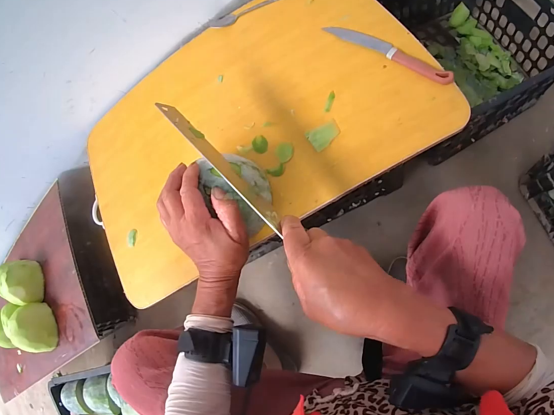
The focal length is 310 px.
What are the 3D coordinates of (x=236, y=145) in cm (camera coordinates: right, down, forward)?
(-5.8, -9.1, 44.2)

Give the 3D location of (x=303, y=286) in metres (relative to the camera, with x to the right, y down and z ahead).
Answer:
(0.022, 0.066, 0.252)

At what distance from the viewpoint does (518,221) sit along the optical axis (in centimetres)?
26.2

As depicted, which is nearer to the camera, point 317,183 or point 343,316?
point 343,316

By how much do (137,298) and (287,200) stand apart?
301 millimetres

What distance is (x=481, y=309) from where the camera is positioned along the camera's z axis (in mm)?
268

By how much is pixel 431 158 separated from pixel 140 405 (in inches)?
27.63

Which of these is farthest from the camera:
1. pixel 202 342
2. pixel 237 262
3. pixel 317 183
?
pixel 317 183

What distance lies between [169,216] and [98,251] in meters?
0.687

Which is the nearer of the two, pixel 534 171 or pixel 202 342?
pixel 202 342

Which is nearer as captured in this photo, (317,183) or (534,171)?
(317,183)

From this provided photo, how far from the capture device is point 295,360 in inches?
25.89

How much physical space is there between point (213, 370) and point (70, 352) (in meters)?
0.506

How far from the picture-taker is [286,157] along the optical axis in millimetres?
410

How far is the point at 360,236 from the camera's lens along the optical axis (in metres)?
0.660

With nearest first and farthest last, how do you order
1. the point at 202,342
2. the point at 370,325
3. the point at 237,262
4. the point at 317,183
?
the point at 370,325 < the point at 202,342 < the point at 237,262 < the point at 317,183

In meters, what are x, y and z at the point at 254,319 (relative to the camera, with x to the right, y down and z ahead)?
(-0.054, 0.262, 0.692)

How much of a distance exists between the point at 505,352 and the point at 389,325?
12.0 centimetres

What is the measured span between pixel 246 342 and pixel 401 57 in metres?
0.420

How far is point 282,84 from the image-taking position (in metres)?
0.430

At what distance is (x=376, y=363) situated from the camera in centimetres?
39.5

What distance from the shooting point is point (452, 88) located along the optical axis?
0.348m

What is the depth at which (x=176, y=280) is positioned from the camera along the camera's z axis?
0.438 metres
